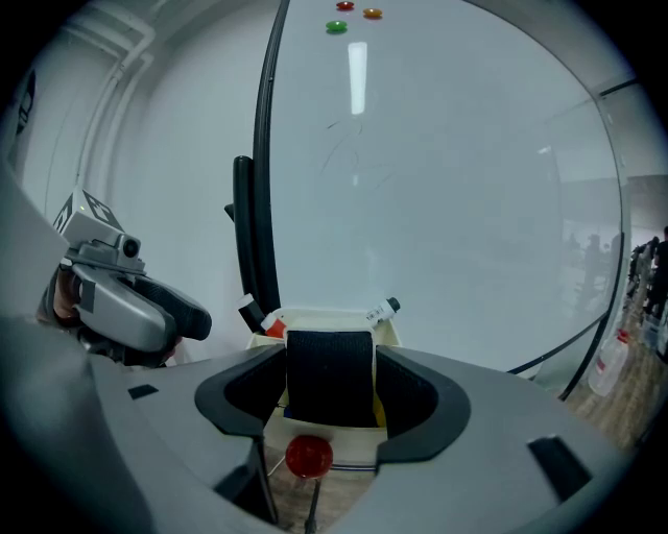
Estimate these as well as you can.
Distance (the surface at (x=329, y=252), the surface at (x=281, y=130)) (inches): 5.6
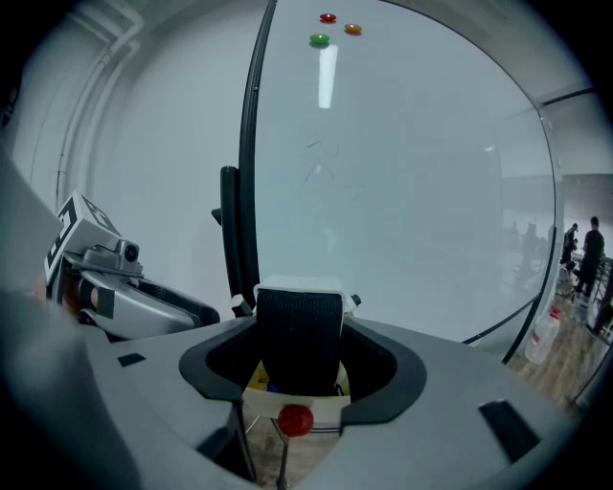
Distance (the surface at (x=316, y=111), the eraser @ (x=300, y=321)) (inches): 8.3
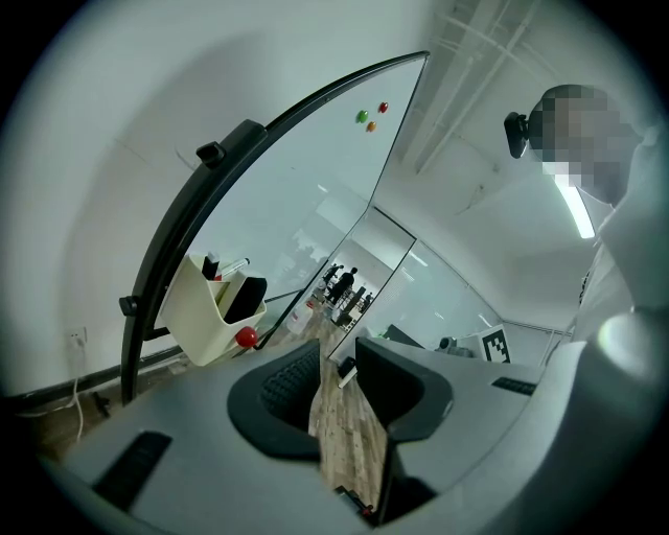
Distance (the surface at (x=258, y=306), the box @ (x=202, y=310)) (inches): 3.6
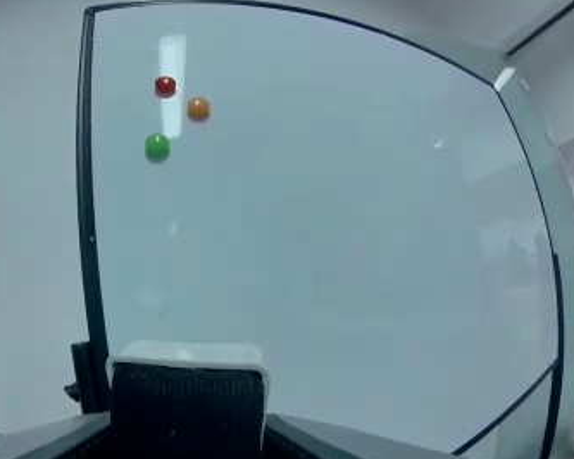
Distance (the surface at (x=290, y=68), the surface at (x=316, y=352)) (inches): 17.1
